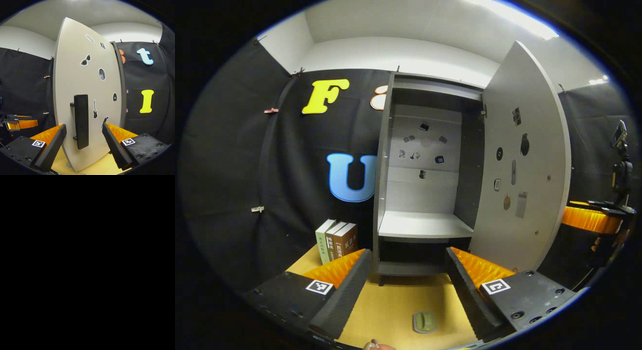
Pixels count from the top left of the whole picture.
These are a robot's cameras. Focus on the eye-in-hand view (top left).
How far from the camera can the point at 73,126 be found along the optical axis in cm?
14.8

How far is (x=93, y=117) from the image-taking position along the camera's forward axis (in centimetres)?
19.7

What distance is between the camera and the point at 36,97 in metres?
1.085

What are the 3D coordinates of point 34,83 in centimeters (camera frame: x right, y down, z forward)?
(-90.4, -7.5, 108.7)

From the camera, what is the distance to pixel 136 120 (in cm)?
70.5

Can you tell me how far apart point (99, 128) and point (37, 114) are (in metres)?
1.246

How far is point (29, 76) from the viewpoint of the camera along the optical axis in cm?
104.2

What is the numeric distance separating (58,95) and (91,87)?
9.6cm

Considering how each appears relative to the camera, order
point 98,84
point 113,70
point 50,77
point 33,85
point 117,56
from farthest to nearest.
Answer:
point 50,77 > point 33,85 > point 117,56 > point 113,70 > point 98,84

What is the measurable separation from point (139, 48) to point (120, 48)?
274mm

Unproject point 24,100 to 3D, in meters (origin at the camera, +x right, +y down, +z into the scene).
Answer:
(-0.998, 0.221, 0.920)

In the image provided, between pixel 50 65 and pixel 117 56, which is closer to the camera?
pixel 117 56

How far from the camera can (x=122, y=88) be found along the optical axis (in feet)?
1.225

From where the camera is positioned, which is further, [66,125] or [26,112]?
[26,112]

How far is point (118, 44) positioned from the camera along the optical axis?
2.825 ft

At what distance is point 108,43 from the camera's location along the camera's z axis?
366 millimetres

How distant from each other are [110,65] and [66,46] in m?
0.220
